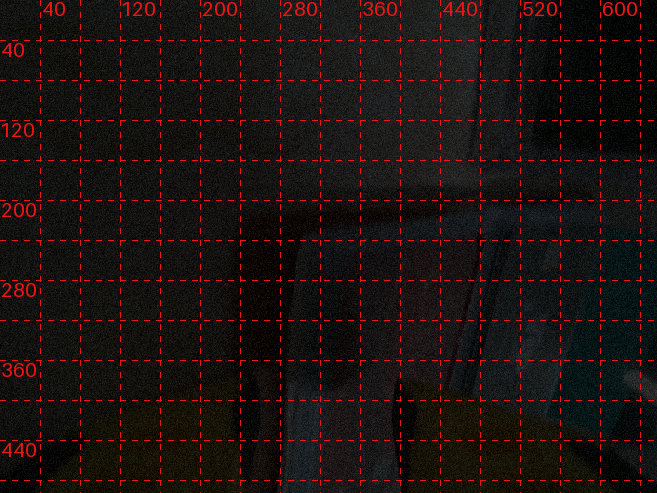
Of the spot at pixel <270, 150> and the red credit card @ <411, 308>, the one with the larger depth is the red credit card @ <411, 308>.
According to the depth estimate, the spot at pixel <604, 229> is 14.9 centimetres from the camera.
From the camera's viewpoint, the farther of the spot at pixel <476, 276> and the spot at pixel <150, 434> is the spot at pixel <476, 276>.
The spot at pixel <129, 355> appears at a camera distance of 7.6 centimetres.
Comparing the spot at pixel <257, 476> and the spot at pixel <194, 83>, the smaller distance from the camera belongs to the spot at pixel <194, 83>.
